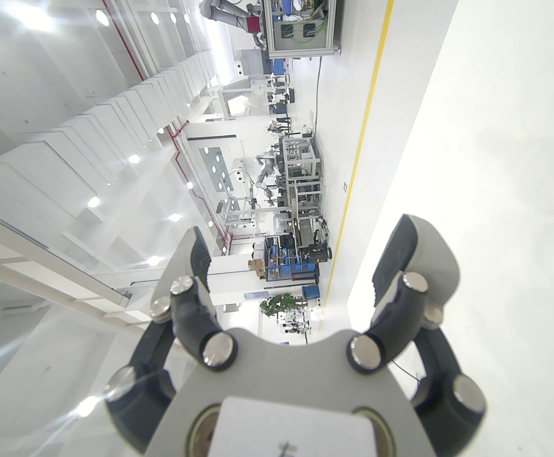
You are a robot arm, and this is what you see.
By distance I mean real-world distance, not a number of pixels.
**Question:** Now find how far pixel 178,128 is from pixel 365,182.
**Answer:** 5.63 m

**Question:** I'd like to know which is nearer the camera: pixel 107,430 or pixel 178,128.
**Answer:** Pixel 107,430

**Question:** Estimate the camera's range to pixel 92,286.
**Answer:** 3.66 m

